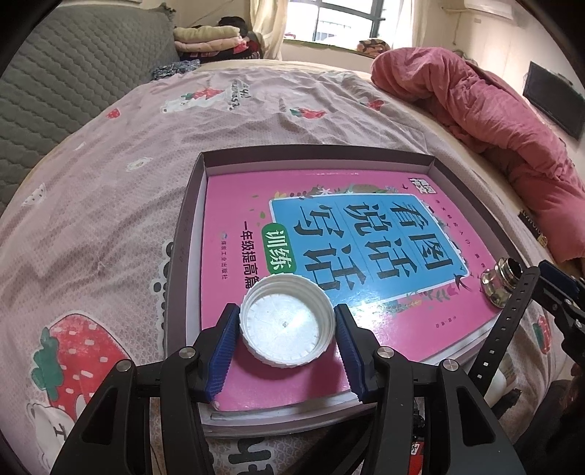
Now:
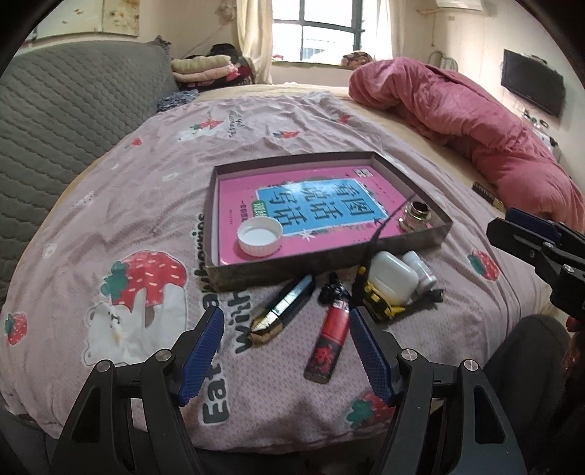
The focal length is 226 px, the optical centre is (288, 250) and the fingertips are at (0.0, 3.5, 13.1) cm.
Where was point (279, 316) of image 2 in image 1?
out of view
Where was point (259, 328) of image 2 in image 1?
out of view
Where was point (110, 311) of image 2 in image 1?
[51, 419]
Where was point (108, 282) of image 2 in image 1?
[40, 364]
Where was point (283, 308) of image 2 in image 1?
out of view
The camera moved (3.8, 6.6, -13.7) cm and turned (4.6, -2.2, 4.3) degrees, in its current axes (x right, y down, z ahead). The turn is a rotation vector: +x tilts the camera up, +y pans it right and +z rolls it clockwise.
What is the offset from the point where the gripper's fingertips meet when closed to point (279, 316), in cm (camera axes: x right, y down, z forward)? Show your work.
Match in image 1: out of view, so can't triangulate
Depth by eye: about 18.5 cm
Right of the camera = (x - centre x) * depth / focal length = (279 - 288) * 18.5 / 226 = -0.7 cm
Down from the camera = (y - centre y) * depth / focal length = (316 - 250) * 18.5 / 226 = 5.4 cm
From the fingertips = (right, down, depth) - fingertips = (-0.7, 5.4, 18.5) - (0.0, 3.5, 13.1) = (-0.7, 1.9, 5.4) cm
Is that point where the fingertips would close? no
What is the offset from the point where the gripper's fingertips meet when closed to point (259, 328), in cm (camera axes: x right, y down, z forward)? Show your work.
Match in image 1: out of view, so can't triangulate
Depth by eye: about 17.6 cm
Right of the camera: about -2.4 cm
Down from the camera: about 6.4 cm
From the fingertips = (right, down, depth) - fingertips = (-2.4, 6.4, 17.6) - (0.0, 3.5, 13.1) = (-2.4, 2.9, 4.5) cm
Is that point where the fingertips would close? no
